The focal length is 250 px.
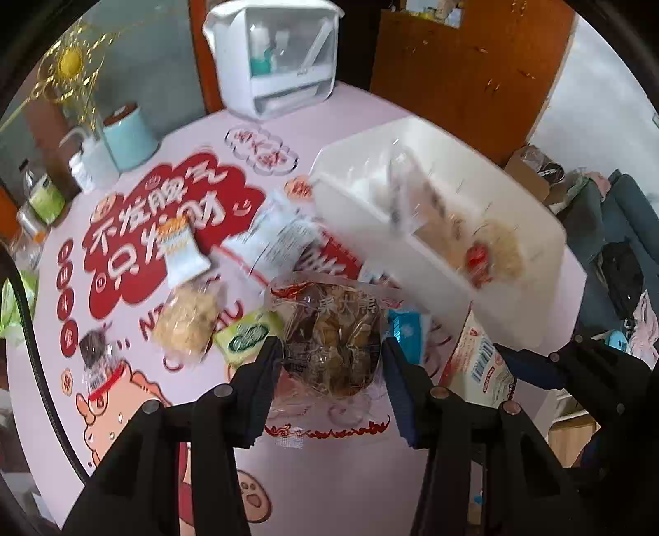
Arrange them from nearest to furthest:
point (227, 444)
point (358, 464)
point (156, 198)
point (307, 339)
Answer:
1. point (227, 444)
2. point (307, 339)
3. point (358, 464)
4. point (156, 198)

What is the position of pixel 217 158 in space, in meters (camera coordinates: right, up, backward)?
(-0.200, 0.220, -0.393)

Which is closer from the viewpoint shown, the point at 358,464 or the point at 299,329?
the point at 299,329

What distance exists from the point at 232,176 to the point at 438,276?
13.31 inches

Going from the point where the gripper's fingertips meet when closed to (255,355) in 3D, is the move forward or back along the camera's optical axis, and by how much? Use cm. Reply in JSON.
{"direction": "forward", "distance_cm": 9.4}

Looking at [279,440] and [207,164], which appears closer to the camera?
[279,440]

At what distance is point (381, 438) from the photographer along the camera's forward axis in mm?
206

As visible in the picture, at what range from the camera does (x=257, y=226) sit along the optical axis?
0.249 m

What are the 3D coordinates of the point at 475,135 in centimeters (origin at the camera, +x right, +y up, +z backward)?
(103.4, 100.5, -134.1)

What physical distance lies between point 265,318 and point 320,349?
15.9 centimetres

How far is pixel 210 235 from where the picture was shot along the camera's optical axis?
308mm

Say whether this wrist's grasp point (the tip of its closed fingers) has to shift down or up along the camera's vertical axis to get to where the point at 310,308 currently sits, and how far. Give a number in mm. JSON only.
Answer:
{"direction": "up", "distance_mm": 23}

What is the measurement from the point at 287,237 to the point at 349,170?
0.150 m

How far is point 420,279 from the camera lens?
239 millimetres

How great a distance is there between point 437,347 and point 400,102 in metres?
2.094

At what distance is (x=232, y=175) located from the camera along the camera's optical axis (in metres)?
0.369

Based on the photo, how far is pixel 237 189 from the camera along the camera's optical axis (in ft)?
1.156

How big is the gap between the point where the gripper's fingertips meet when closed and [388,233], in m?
0.141

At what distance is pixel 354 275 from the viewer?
11.43 inches

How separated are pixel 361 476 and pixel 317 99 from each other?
707mm

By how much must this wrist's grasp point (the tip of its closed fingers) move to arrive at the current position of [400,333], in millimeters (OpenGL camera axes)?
(72, -18, -109)

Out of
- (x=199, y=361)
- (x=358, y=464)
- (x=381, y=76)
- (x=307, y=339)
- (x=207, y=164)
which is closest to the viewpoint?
(x=307, y=339)

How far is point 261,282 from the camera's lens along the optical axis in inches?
10.53

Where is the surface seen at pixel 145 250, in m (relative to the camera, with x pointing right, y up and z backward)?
(-0.260, 0.042, -0.293)

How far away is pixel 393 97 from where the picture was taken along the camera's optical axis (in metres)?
1.634

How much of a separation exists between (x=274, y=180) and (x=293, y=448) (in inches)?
13.95

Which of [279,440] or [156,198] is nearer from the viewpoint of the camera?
[279,440]
